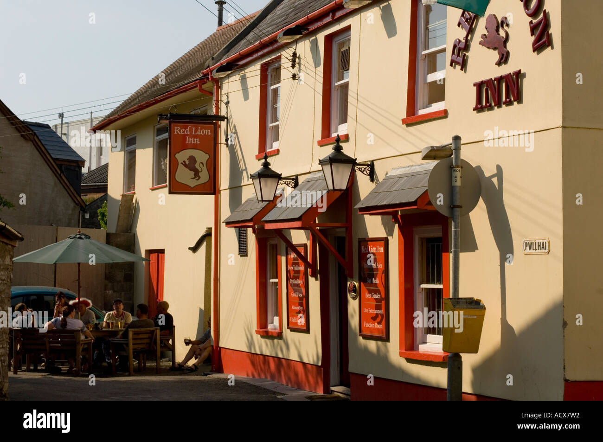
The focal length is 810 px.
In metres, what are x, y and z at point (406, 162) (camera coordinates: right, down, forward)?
(1.38, -0.78, 10.62)

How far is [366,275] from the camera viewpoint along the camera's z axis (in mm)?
11461

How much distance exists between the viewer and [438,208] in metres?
8.80

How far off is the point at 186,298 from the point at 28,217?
1200 cm

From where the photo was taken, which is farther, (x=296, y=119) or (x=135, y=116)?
(x=135, y=116)

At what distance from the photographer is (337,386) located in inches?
500

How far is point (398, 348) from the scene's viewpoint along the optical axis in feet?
35.2

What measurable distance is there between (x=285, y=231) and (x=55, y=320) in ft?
15.9

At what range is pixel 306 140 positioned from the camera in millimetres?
13266

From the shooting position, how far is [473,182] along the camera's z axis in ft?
30.0

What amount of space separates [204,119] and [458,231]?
8210 millimetres

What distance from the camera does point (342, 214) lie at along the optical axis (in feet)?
40.3

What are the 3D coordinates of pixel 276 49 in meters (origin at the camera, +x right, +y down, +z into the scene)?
(-0.44, -3.04, 14.32)

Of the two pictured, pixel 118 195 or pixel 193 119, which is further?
pixel 118 195

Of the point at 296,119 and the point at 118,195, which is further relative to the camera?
the point at 118,195

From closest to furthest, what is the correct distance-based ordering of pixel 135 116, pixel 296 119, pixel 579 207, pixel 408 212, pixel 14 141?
pixel 579 207, pixel 408 212, pixel 296 119, pixel 135 116, pixel 14 141

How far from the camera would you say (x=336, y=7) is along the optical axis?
12.4m

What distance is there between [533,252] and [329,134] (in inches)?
200

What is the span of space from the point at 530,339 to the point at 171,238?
40.6ft

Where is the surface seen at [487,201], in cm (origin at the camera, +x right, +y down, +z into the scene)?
(213, -23, 921)

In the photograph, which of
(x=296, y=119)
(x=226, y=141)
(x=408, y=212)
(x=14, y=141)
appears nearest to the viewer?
(x=408, y=212)

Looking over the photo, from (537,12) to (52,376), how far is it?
34.8ft

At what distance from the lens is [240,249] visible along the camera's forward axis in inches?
611
